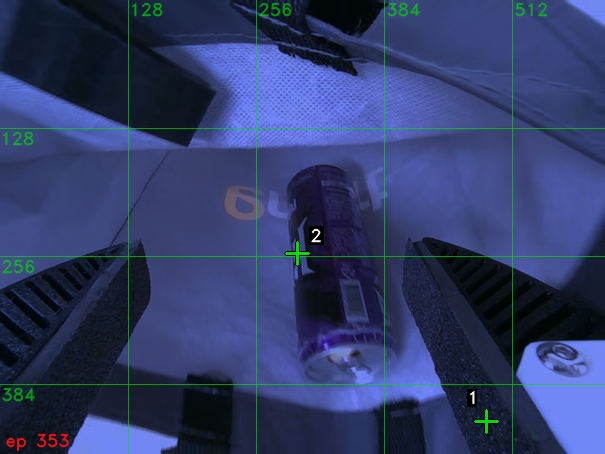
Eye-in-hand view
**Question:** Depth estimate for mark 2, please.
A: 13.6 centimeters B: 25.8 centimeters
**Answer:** B

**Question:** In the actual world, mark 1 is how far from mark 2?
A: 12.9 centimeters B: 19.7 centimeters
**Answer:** B

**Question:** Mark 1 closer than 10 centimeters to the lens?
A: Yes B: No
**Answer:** A

